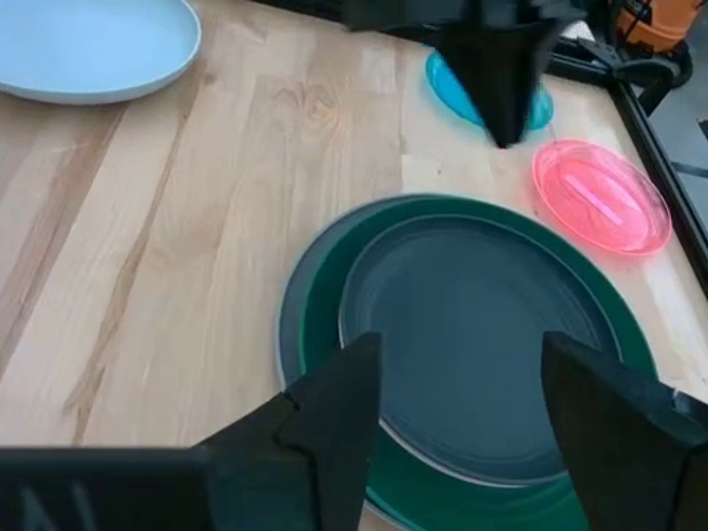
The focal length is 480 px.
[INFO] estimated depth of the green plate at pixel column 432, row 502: 9.6 in
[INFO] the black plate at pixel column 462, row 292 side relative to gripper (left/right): Right
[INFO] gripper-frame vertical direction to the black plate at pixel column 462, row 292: Down
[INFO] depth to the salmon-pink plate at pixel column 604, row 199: 19.8 in
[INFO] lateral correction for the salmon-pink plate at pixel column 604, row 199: Right
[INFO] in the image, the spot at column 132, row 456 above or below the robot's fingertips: Below
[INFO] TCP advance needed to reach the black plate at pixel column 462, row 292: 8.8 in
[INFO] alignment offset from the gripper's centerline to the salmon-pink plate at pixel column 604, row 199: 7.4 in right; 2.0 in down
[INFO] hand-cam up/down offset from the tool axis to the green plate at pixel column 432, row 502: 5.6 in down
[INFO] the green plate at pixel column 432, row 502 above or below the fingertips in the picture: Below
